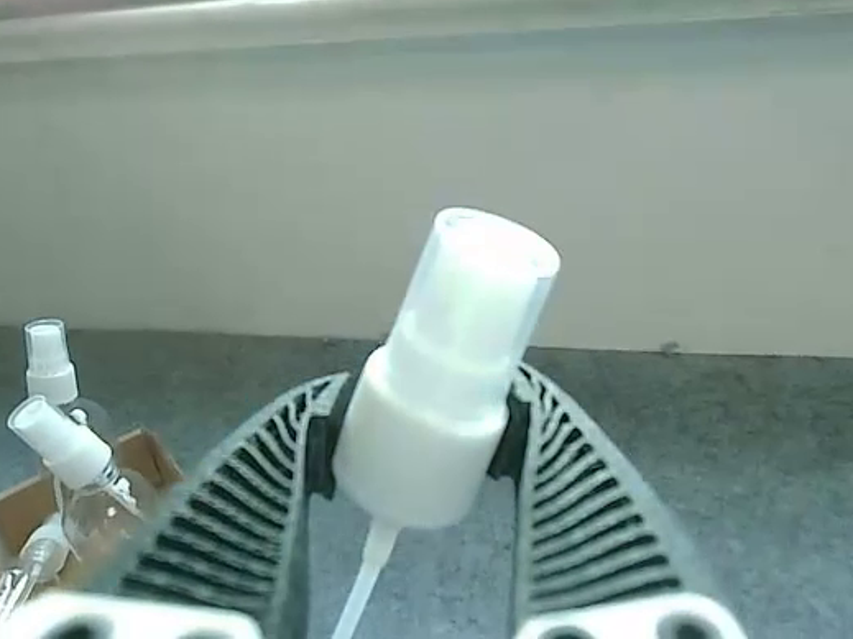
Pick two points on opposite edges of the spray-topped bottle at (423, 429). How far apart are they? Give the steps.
True size ≈ 2.3 cm
Edges: (350, 400), (490, 457)
Apparent size = √((490 - 350)² + (457 - 400)²) = 151 px
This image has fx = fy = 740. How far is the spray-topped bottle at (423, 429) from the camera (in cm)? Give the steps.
Distance from the camera = focal length × true size / apparent size = 740 × 2.3 / 151 = 11.3 cm
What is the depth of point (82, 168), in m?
0.58
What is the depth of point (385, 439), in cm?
11.2
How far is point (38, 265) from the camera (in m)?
0.64
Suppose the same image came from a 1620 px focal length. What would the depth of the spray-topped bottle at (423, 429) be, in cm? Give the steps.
Distance from the camera = focal length × true size / apparent size = 1620 × 2.3 / 151 = 24.7 cm
